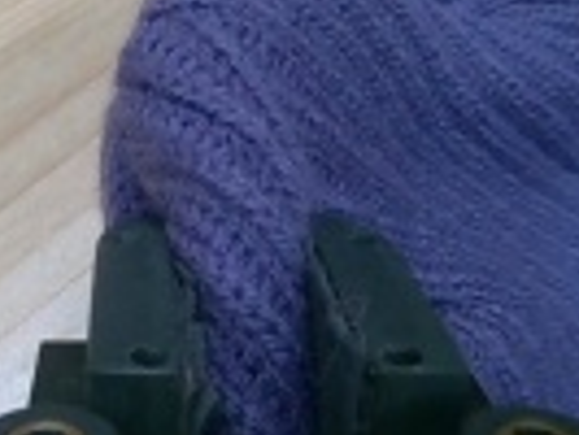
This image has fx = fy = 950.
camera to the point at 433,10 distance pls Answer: 146 mm.
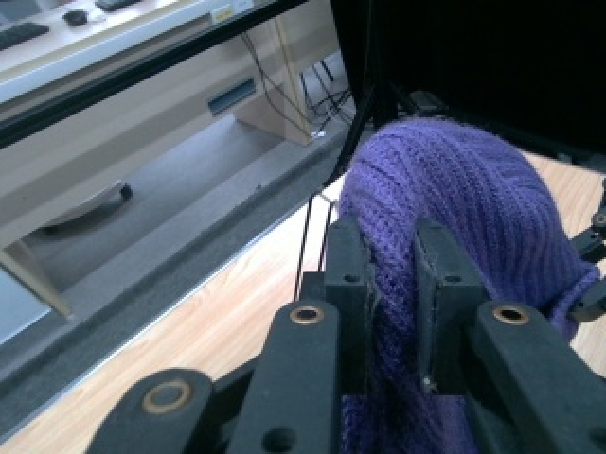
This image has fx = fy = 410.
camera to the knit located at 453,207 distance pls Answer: 122 mm.
